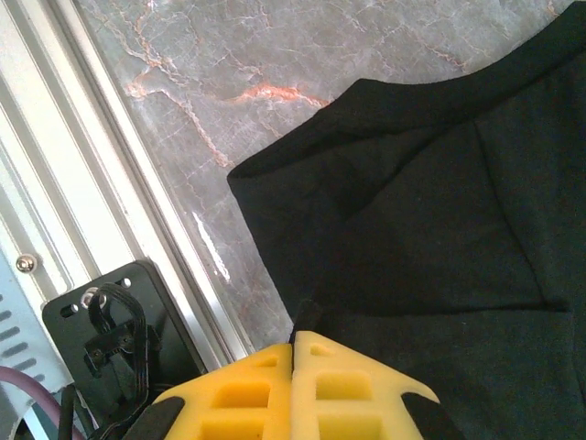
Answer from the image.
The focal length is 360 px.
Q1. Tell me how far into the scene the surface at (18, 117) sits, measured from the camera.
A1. Estimated at 21 centimeters.

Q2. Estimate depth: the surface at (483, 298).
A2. Its depth is about 21 centimeters.

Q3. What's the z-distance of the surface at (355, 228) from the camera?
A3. 21 centimeters or so.

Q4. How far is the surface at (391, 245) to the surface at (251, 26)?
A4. Looks like 15 centimeters.

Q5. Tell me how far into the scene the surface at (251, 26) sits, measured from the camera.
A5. The camera is 21 centimeters from the surface at (251, 26).

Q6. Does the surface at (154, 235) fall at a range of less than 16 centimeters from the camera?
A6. no

